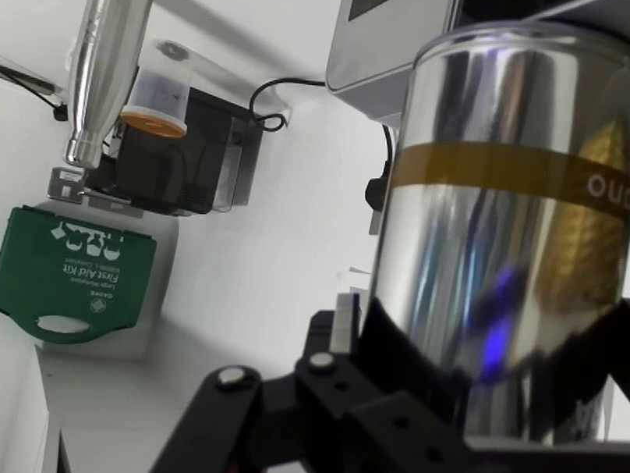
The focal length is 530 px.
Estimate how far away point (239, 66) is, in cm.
92.2
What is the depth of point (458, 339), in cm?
13.1
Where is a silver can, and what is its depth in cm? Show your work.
Location: (504, 241)
Opposite edges: (386, 207), (627, 249)
Size in the image = √((627 - 386)² + (249 - 207)²) = 245 px
True size ≈ 6.5 cm
Distance from the camera = focal length · true size / size in the image = 530 · 6.5 / 245 = 14.1 cm
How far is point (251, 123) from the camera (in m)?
1.176
